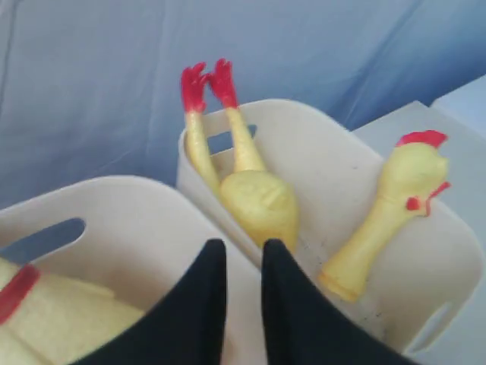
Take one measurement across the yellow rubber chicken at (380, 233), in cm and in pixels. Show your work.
Real span ≈ 17.0 cm
Opposite edges: (341, 298), (442, 133)
Span in the image = √((442 − 341)² + (298 − 133)²) = 193 px
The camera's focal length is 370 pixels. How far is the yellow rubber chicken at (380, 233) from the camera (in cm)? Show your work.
Distance = focal length × real span / span in the image = 370 × 17.0 / 193 = 32.6 cm
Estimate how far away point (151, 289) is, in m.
0.301
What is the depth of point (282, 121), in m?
0.415
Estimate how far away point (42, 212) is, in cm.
23.7
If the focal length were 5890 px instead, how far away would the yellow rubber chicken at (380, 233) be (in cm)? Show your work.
Distance = focal length × real span / span in the image = 5890 × 17.0 / 193 = 518.8 cm
